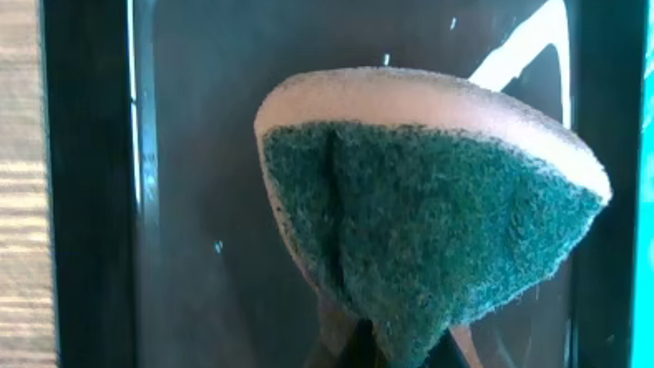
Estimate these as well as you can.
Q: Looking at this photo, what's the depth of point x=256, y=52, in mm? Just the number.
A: 208
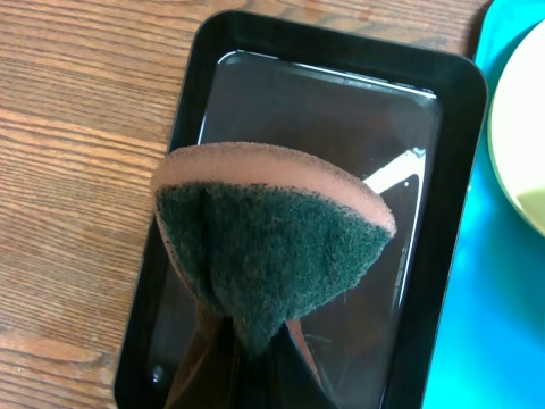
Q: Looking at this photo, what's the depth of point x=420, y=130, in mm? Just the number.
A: 273
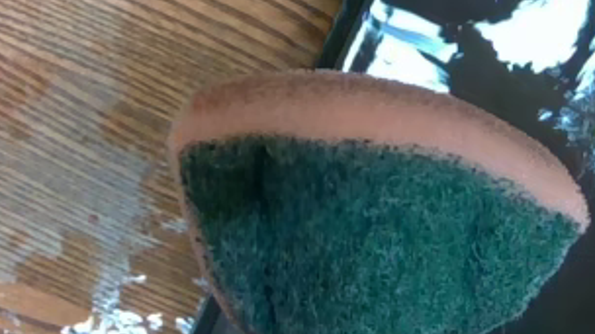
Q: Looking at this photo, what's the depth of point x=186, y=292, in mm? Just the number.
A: 275
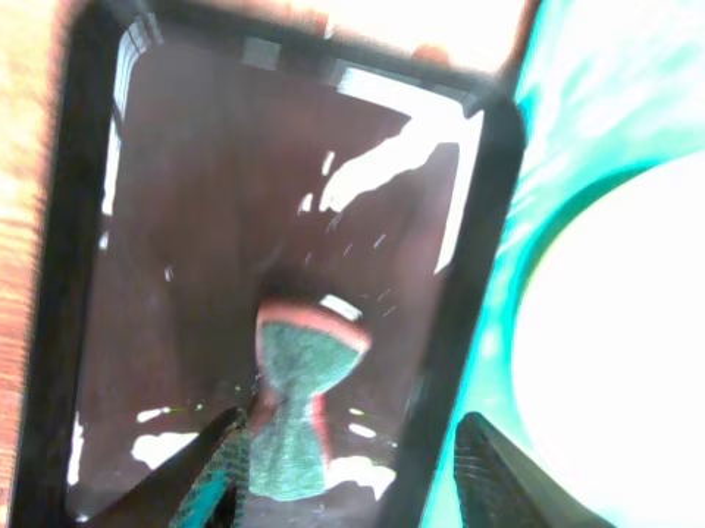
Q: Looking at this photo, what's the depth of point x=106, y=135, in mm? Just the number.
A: 213
